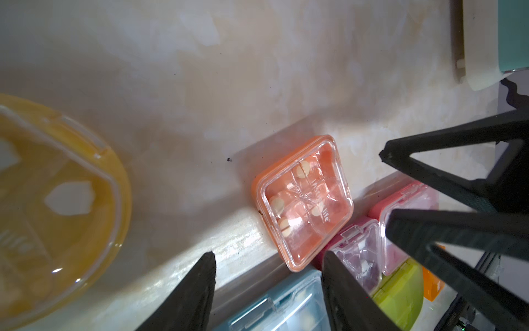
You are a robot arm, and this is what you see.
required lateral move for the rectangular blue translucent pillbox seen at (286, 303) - right
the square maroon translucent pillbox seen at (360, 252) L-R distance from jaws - 82 millimeters to the right
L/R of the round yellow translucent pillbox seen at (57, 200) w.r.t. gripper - left
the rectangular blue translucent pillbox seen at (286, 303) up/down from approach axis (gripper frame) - 43 millimeters down
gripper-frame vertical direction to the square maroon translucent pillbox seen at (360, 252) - down
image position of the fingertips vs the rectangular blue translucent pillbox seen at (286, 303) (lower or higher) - higher
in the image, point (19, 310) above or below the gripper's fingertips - below
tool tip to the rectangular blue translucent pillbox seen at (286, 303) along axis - 6 millimeters
